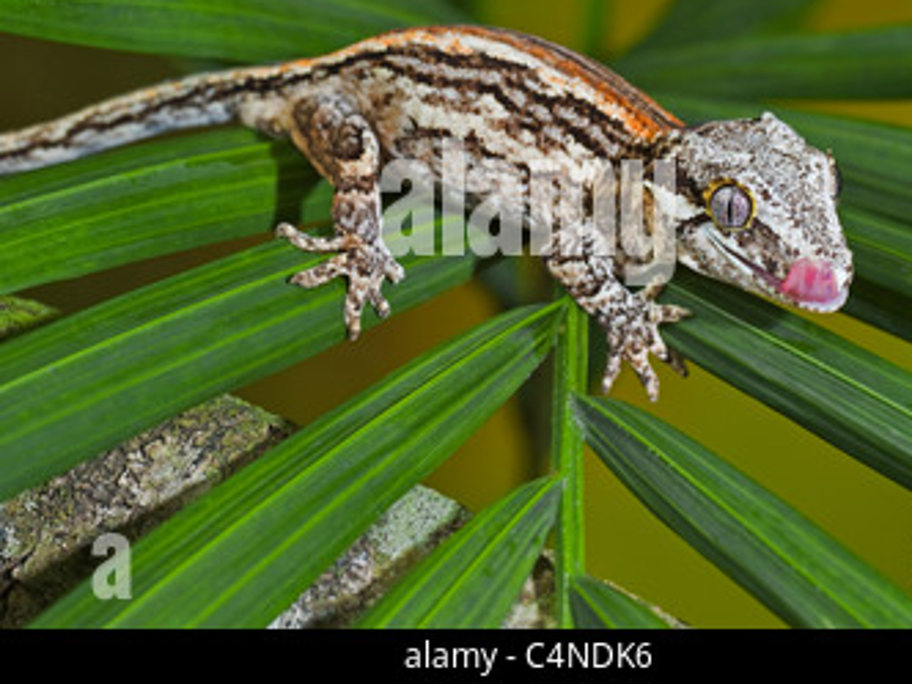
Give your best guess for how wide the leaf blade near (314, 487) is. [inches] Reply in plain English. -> The breadth of the leaf blade near (314, 487) is about 0.6 inches.
